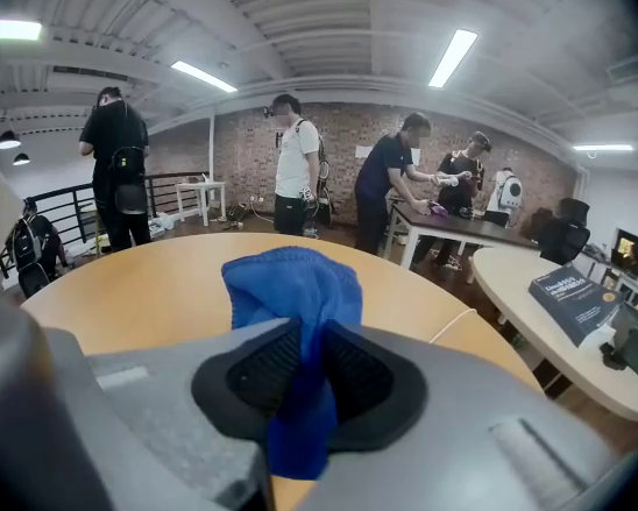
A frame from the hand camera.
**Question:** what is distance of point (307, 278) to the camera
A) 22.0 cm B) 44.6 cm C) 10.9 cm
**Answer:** C

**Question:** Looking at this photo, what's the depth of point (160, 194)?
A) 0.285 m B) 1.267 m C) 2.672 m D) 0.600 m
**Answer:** C

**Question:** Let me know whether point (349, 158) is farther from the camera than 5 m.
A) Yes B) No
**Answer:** B

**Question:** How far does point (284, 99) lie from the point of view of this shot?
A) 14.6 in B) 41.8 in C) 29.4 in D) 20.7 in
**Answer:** B

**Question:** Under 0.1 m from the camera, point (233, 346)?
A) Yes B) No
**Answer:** A

